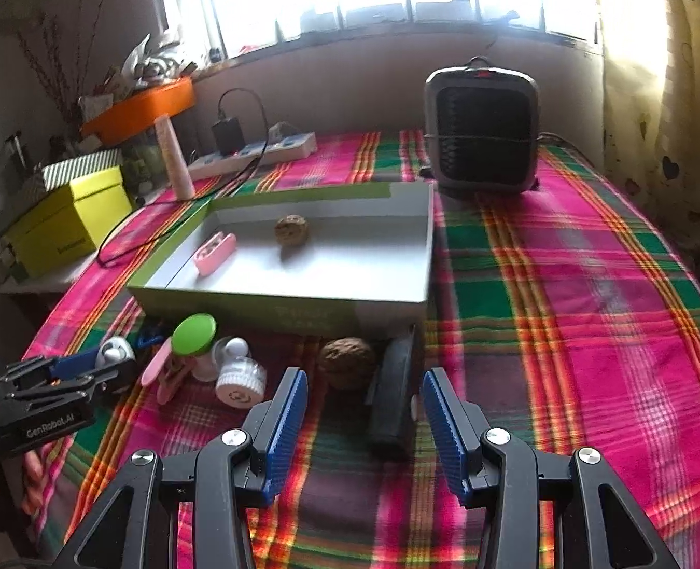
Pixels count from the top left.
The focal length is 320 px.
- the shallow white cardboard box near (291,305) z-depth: 18.2 cm.
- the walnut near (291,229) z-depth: 27.0 cm.
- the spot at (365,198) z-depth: 28.5 cm.
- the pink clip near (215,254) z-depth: 27.4 cm.
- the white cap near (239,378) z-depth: 15.5 cm.
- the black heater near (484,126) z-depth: 26.0 cm.
